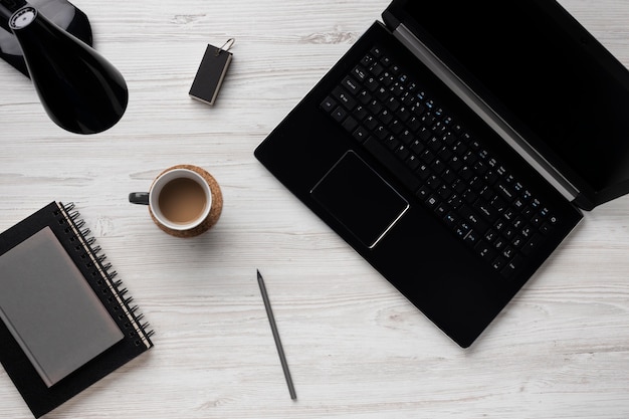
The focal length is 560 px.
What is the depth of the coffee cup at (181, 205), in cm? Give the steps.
Edges: (154, 222), (216, 180)
Actual size across the view ≈ 10.0 cm
Apparent size = √((216 - 154)² + (222 - 180)²) = 75 px
Distance from the camera = focal length × actual size / apparent size = 560 × 10.0 / 75 = 74.7 cm
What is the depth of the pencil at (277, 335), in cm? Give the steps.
Edges: (257, 269), (294, 401)
Actual size across the view ≈ 19.3 cm
Apparent size = √((294 - 257)² + (401 - 269)²) = 137 px
Distance from the camera = focal length × actual size / apparent size = 560 × 19.3 / 137 = 78.9 cm
